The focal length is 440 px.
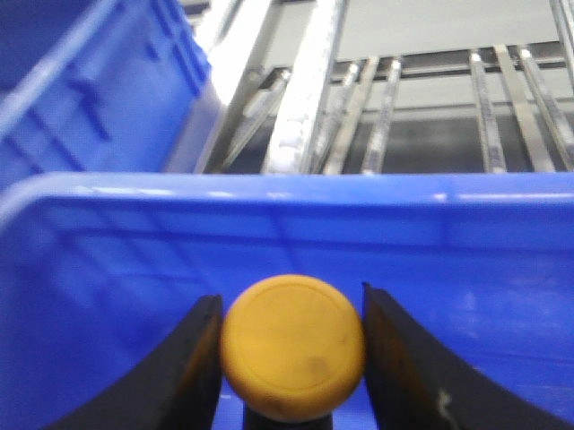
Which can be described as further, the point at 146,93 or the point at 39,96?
the point at 146,93

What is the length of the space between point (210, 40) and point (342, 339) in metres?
0.547

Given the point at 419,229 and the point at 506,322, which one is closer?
the point at 419,229

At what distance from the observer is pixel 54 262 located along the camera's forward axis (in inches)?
9.54

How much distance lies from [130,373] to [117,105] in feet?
1.104

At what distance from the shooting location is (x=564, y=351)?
24.6 centimetres

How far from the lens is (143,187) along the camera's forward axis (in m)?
0.209

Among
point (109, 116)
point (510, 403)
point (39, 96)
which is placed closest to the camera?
point (510, 403)

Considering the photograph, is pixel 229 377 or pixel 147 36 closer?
pixel 229 377

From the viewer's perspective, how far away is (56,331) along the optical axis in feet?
0.814

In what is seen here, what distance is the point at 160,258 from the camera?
25.1cm

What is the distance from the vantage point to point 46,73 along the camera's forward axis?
0.314 m

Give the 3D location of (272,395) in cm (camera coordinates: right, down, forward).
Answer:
(-0.3, 4.3, 10.1)

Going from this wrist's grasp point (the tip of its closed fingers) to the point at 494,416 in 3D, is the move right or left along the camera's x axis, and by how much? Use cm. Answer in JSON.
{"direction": "right", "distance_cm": 2.7}

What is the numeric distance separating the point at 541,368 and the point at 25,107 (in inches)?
14.25

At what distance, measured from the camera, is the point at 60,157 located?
0.322 m

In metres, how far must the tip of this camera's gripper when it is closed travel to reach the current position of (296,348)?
0.009

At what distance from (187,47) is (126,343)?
12.83 inches

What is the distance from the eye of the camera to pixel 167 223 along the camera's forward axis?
219 mm

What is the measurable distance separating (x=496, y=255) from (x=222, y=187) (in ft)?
0.393

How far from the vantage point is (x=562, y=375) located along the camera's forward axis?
0.847ft

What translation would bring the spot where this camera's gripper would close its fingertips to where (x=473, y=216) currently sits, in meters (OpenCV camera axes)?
(0.069, -0.028, 0.052)

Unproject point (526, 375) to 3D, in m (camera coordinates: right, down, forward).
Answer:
(0.143, 0.101, 0.263)

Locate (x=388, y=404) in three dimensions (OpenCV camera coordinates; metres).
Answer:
(0.022, 0.042, 0.093)

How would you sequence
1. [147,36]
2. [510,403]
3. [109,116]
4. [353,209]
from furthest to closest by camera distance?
[147,36]
[109,116]
[353,209]
[510,403]

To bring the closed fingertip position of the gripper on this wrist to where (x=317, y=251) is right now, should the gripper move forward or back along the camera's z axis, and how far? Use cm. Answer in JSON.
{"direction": "forward", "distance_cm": 9.3}

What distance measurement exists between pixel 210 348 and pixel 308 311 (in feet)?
0.098
